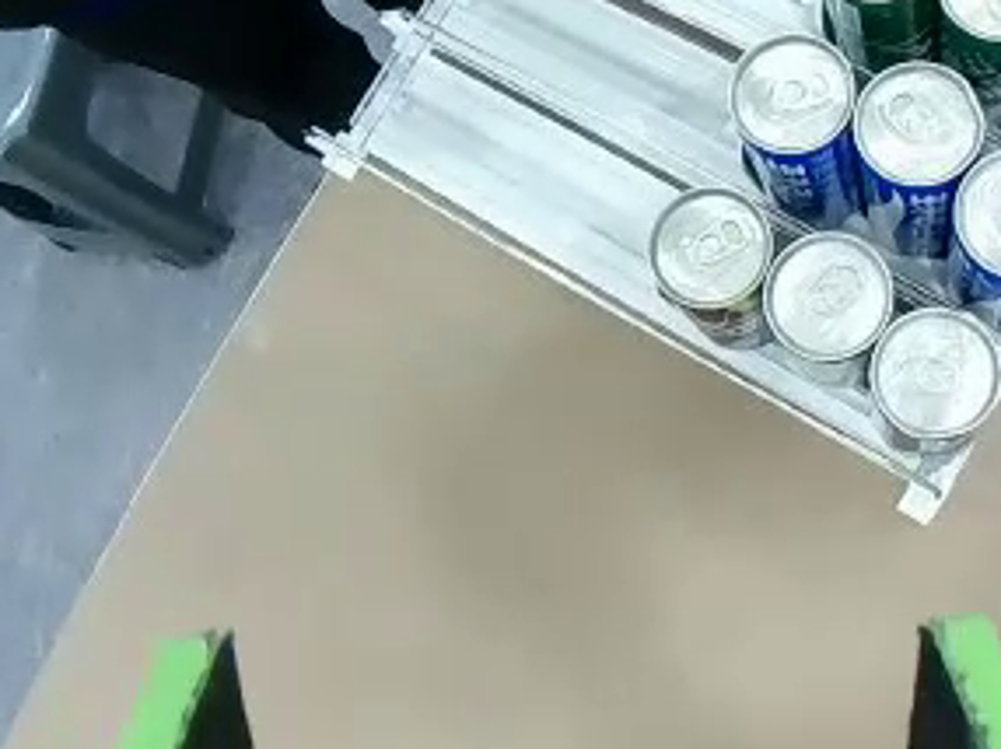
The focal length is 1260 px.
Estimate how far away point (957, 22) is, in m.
0.487
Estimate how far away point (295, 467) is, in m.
0.672
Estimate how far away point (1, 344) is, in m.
1.796
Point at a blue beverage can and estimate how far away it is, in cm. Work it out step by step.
Pixel: (792, 82)
Edges: (741, 134), (849, 128)
Apparent size = √((849 - 741)² + (134 - 128)²) = 108 px
Real size ≈ 4.3 cm
Distance from the camera = focal length · real size / apparent size = 1260 · 4.3 / 108 = 50.2 cm
